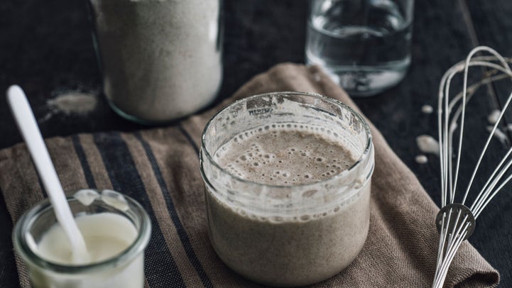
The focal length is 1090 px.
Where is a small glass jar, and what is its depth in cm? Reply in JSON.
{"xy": [294, 210], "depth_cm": 60.9}
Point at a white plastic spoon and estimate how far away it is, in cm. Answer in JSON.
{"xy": [46, 170], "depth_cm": 56.7}
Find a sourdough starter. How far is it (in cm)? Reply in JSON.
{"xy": [285, 228], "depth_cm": 61.3}
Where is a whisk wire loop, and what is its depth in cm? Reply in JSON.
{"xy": [504, 172], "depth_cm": 73.7}
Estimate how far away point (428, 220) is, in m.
0.692
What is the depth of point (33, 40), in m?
0.915
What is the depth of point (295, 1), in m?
0.992
